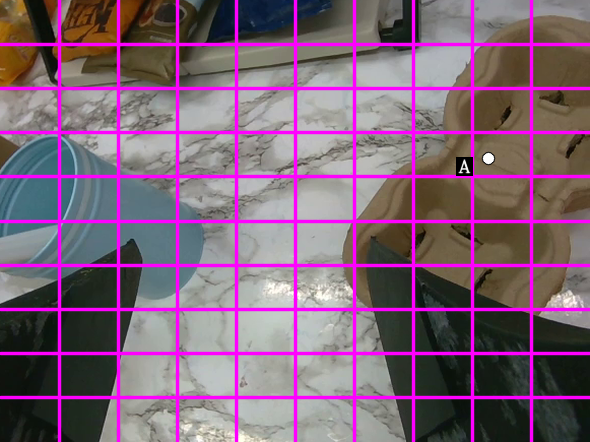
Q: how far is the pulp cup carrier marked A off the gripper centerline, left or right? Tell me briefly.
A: Roughly 13.6 centimetres to the right.
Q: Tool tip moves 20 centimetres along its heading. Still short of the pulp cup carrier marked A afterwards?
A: No
